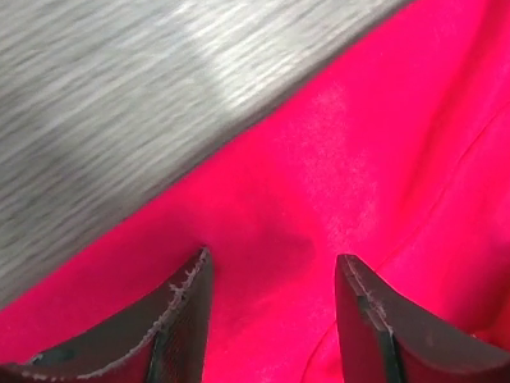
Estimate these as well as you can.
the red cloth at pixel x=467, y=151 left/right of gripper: right
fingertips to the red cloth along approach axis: 47mm
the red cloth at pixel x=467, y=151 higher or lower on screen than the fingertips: higher
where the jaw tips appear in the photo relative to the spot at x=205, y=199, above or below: below
